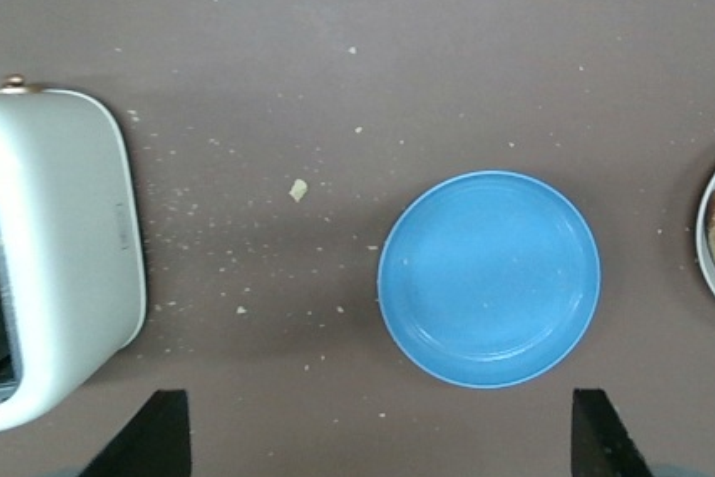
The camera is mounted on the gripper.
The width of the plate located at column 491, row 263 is 19.7 centimeters.
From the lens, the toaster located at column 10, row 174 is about 40.5 centimeters away.
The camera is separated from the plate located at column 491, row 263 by 58.9 centimeters.
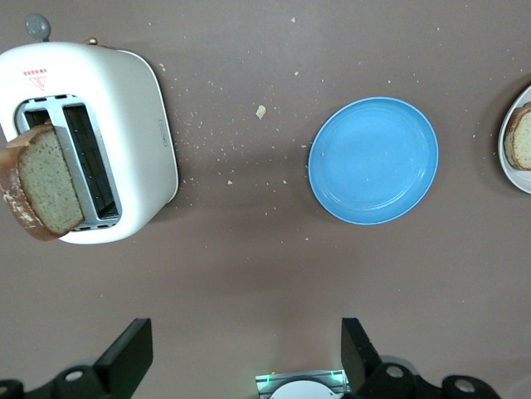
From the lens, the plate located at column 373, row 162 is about 50.7 centimeters away.
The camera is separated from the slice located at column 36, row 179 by 30.3 centimeters.
